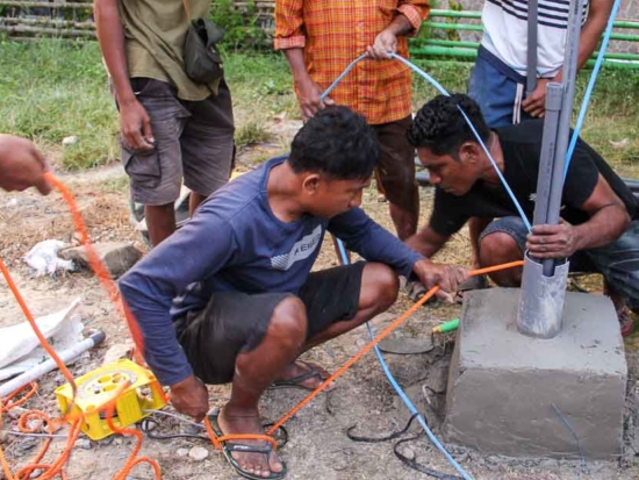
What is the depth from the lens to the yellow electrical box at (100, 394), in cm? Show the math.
Opposite edges: (63, 413), (149, 370)
Real size across the line of sight ≈ 34.0 cm
Apparent size = √((149 - 63)² + (413 - 370)²) = 96 px
Focal length ≈ 800 px
Distance = focal length · real size / apparent size = 800 · 34.0 / 96 = 283.3 cm
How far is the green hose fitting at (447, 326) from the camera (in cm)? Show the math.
Opposite edges: (431, 331), (459, 322)
Real size across the line of sight ≈ 11.9 cm
Apparent size = √((459 - 431)² + (331 - 322)²) = 29 px
Distance = focal length · real size / apparent size = 800 · 11.9 / 29 = 328.3 cm
